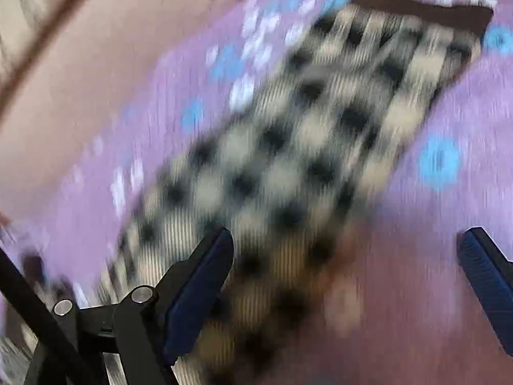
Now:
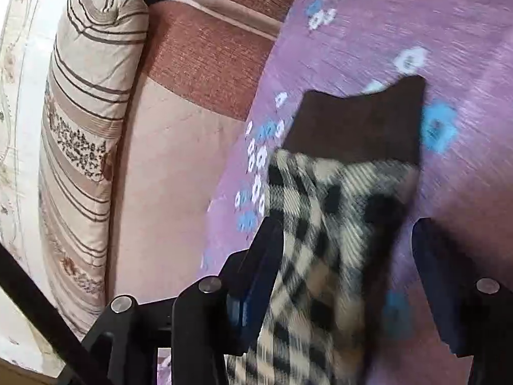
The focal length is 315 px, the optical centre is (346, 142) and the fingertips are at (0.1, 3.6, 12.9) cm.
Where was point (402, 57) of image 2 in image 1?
out of view
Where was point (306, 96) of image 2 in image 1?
out of view
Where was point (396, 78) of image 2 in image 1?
[470, 4]
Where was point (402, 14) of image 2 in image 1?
out of view
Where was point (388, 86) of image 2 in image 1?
[461, 5]
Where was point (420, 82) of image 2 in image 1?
[491, 12]
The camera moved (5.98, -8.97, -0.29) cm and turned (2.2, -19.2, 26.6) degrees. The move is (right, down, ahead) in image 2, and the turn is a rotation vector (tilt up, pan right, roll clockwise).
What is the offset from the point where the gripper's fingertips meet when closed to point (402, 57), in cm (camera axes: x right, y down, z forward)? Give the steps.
In image 1: out of view, so can't triangulate
Depth by eye ≈ 16.4 cm
Right of the camera ≈ 3.0 cm
Down from the camera ≈ -4.6 cm
Offset = (right, down, depth) − fingertips = (3.0, -4.6, 16.4) − (0.1, 3.6, 12.9) = (2.9, -8.2, 3.5) cm
If I closed now, would that point be between the fingertips? no
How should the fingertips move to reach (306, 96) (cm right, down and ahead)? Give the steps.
In image 1: out of view, so can't triangulate
Depth by eye ≈ 22.5 cm
Right of the camera = (x − centre x) × depth / focal length = (306 − 346) × 22.5 / 315 = -2.9 cm
Down from the camera = (y − centre y) × depth / focal length = (96 − 142) × 22.5 / 315 = -3.3 cm
Offset = (right, down, depth) − fingertips = (-2.9, -3.3, 22.5) − (0.1, 3.6, 12.9) = (-3.0, -6.9, 9.6) cm
If I closed now, would that point be between the fingertips? no
